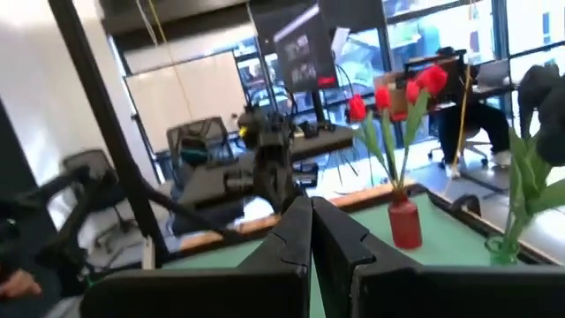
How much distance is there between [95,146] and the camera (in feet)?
11.09

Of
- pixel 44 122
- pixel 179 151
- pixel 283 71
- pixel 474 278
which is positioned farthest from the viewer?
pixel 44 122

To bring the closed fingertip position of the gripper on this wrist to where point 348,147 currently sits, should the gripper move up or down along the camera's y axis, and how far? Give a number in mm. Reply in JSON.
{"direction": "up", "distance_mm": 67}

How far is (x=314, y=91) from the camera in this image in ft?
4.17

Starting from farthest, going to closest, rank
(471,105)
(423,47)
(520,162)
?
(423,47) → (471,105) → (520,162)

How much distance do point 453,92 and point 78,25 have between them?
2.43 meters

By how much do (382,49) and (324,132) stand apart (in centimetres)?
297.4

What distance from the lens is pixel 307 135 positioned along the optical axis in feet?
4.17

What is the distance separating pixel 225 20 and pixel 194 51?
534 millimetres

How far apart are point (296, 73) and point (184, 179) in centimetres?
135.8

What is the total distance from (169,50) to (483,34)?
4.10 meters

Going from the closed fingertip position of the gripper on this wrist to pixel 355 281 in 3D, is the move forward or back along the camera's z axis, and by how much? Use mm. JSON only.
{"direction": "back", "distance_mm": 50}

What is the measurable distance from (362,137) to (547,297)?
0.57 metres

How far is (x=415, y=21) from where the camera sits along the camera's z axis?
12.085 ft

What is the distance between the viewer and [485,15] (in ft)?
12.30

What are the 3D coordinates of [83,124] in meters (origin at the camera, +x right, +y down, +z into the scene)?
(-2.398, -0.397, 3.315)

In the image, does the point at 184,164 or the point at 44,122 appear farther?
the point at 44,122

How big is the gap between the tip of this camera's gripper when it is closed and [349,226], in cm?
3.2

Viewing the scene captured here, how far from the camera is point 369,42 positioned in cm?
371.4

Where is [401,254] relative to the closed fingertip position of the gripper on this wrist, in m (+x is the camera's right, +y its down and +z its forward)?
(0.015, 0.003, -0.045)

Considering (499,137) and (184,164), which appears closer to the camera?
(184,164)

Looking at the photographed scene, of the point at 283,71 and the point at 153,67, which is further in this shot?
the point at 153,67

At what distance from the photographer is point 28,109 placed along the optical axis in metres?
2.78

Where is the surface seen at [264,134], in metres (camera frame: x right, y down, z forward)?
(-0.044, -0.045, 0.533)

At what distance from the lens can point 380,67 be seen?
149.80 inches

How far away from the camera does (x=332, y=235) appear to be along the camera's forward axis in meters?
0.07

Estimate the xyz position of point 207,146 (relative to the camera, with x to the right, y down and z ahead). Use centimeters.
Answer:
(-64.8, -10.2, 228.2)
